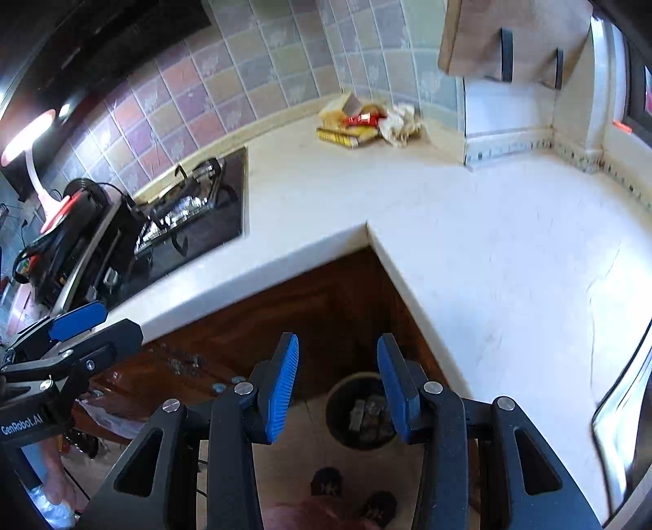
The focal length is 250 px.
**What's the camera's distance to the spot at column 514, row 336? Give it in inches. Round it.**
8 in

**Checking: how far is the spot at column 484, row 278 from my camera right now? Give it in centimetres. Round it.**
25 cm

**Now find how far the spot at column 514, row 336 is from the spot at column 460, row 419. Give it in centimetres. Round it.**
21 cm

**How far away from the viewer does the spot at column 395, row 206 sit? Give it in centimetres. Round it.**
34 cm

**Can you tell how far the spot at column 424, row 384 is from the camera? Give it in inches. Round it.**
3 in

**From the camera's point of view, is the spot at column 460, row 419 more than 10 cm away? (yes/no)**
no

